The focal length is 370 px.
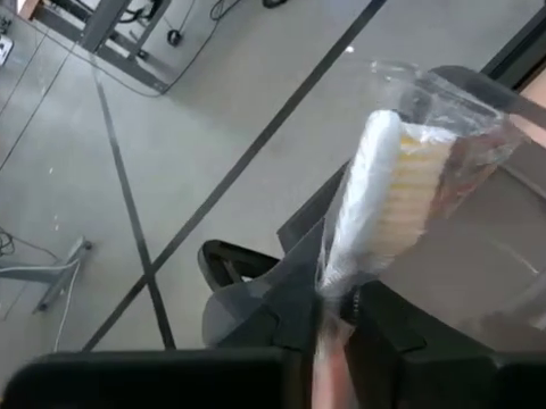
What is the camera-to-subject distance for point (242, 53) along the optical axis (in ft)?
6.549

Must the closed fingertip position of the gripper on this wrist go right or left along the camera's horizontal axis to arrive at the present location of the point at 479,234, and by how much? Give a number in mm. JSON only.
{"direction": "right", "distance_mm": 104}

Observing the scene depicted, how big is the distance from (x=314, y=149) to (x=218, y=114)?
0.723 metres

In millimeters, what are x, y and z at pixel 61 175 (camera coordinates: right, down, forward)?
(-1794, -246, 3199)

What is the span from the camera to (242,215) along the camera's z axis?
5.285 feet

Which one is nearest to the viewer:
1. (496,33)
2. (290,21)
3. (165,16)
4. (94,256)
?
(496,33)

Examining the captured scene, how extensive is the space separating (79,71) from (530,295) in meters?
4.393

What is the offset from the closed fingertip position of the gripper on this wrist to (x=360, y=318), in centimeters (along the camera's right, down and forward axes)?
(0.4, 0.5, -3.0)

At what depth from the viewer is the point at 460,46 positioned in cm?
118.9

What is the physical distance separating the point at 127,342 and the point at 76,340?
0.554m

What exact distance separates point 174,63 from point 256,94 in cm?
97.7

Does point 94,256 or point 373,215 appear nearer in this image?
point 373,215

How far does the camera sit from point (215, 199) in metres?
1.765

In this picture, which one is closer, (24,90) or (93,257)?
(93,257)

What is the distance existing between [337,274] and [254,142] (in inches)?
64.98

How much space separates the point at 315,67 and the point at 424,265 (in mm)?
1519

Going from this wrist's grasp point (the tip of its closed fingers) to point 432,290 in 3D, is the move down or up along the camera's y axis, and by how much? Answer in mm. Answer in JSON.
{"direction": "down", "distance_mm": 31}

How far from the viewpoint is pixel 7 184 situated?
13.950 ft

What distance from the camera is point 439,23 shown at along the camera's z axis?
1265 mm

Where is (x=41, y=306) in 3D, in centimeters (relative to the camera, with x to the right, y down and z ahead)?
(-164.9, 72.7, 267.0)

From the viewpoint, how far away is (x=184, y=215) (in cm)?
188.5

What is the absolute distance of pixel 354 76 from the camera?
1.444m

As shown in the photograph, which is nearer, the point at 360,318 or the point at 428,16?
the point at 360,318

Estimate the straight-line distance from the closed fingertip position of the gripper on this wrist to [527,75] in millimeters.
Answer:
196

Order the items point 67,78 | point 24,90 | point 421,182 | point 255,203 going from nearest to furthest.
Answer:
point 421,182
point 255,203
point 67,78
point 24,90

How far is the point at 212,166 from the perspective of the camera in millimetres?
1860

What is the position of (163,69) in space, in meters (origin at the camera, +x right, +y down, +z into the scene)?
(-0.753, -0.928, 2.571)
